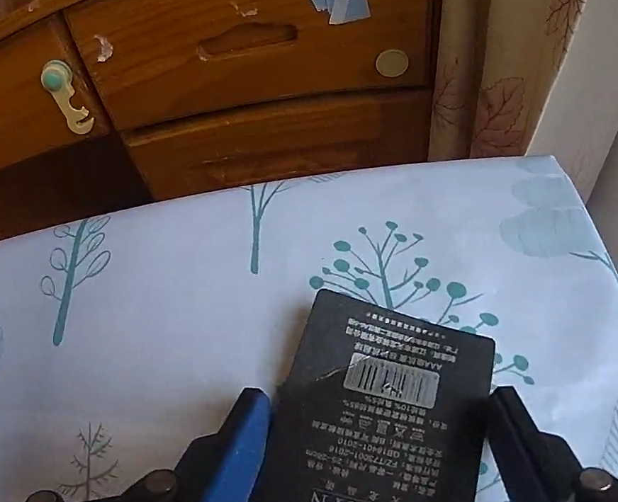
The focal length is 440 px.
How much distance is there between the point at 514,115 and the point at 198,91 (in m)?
0.283

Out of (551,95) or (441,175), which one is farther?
(551,95)

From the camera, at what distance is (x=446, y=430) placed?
0.363 feet

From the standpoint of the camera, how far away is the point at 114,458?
0.419ft

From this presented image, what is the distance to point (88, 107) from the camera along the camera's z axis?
39.8cm

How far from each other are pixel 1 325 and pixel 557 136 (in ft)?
1.178

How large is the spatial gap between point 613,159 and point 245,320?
1.194ft

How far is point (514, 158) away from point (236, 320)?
0.136 metres

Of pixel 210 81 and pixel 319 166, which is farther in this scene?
pixel 319 166

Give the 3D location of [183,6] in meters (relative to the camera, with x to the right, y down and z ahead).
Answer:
(-0.115, -0.208, 0.323)

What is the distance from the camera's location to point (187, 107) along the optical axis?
0.407 m

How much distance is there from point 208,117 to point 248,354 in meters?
0.335

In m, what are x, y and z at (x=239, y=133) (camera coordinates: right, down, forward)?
(-0.071, -0.118, 0.428)

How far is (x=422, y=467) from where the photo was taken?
10.6 centimetres

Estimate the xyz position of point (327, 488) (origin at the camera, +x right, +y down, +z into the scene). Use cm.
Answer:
(0.3, 6.4, 10.6)

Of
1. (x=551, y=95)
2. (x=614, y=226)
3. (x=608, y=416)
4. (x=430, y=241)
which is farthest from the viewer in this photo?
(x=614, y=226)

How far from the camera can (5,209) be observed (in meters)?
0.504

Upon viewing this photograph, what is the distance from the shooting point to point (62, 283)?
0.178m

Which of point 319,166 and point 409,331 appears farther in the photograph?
point 319,166

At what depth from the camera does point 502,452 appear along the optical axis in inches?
3.73

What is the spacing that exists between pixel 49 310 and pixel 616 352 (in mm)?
225

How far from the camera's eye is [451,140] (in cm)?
39.3

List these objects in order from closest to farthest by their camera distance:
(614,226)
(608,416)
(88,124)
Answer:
(608,416) < (614,226) < (88,124)
